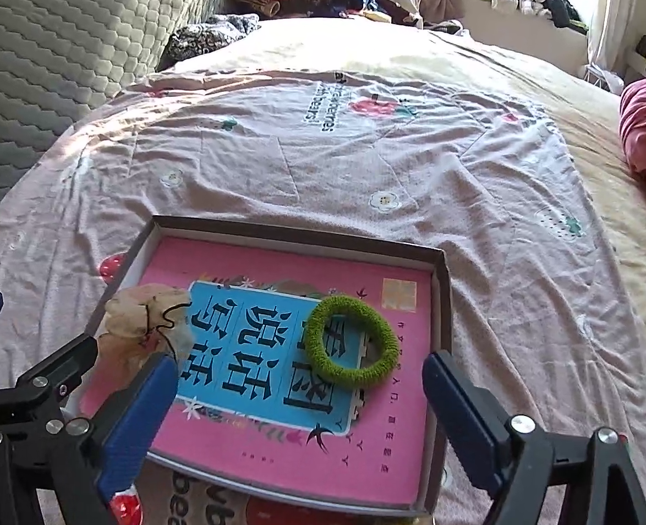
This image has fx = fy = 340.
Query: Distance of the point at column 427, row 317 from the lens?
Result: ~29.1 cm.
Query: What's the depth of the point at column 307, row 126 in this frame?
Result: ~49.3 cm.
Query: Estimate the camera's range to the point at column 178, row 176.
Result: ~41.2 cm.
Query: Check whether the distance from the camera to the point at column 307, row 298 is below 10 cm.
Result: No.
